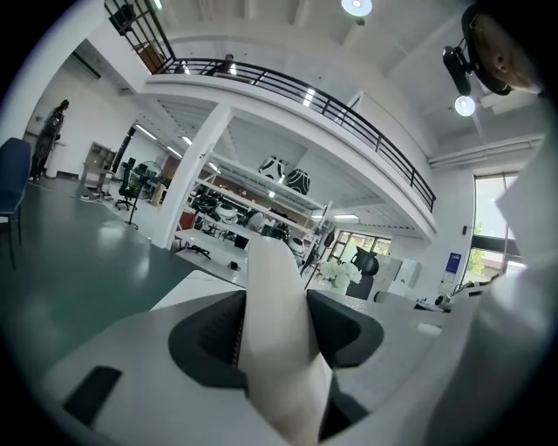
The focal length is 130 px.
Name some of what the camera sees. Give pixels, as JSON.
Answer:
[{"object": "handset", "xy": [275, 331]}]

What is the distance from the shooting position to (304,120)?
1.62 metres

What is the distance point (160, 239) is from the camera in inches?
59.82

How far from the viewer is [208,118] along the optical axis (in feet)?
4.84

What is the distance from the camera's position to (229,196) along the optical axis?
1.69 meters

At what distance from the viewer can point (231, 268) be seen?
257.3 centimetres

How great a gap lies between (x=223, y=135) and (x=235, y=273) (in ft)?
10.29

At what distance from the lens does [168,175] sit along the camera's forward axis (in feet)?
18.16

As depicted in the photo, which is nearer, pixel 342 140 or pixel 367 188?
pixel 342 140

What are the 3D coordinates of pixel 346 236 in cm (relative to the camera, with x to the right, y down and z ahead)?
(317.3, 59.7, 560.4)

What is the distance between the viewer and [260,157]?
3415mm

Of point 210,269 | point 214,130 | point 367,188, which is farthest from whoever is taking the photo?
point 367,188

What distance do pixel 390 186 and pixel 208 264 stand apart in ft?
11.71

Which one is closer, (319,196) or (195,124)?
(195,124)

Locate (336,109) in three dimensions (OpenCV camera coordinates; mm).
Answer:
(1090, -2128, 1859)

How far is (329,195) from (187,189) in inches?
139.93

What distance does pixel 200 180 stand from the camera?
5.373ft

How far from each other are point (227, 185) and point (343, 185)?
5441 millimetres
